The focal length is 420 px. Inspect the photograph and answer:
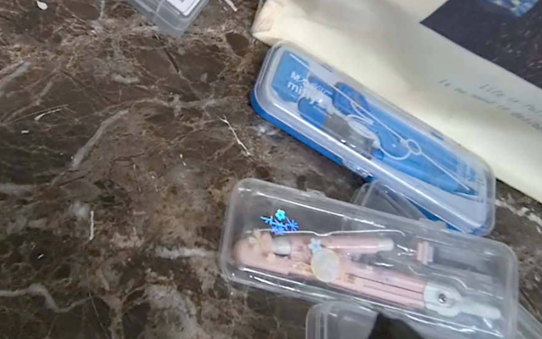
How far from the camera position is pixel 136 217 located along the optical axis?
0.638 feet

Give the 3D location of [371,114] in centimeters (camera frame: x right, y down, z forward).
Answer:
(5.6, -3.3, 27.4)

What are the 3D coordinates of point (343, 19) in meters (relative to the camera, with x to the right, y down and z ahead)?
(0.040, -0.083, 0.253)

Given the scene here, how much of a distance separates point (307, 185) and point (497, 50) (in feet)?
0.377

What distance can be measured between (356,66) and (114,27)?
6.03 inches

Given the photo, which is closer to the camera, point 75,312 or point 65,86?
point 75,312

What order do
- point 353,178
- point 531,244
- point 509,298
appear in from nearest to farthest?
point 509,298 → point 353,178 → point 531,244

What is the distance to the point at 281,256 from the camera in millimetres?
203

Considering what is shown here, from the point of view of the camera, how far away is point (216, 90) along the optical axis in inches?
9.51

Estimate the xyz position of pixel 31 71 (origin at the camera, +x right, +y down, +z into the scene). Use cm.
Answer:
(-12.1, -4.6, 18.7)

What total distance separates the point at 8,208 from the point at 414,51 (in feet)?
0.753

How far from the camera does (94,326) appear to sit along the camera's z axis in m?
0.172

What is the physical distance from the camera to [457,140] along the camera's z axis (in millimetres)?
312

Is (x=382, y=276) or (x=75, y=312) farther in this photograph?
(x=382, y=276)

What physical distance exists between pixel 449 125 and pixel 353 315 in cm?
15.8

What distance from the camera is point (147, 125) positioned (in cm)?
21.2

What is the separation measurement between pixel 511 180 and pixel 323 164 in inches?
5.61

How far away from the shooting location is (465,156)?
299 mm

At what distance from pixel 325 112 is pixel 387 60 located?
0.054m

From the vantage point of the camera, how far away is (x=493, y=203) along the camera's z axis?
0.295 meters

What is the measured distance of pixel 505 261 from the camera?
0.241 m

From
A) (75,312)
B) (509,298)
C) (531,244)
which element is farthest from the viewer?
(531,244)

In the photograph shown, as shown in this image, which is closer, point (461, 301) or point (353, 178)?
point (461, 301)
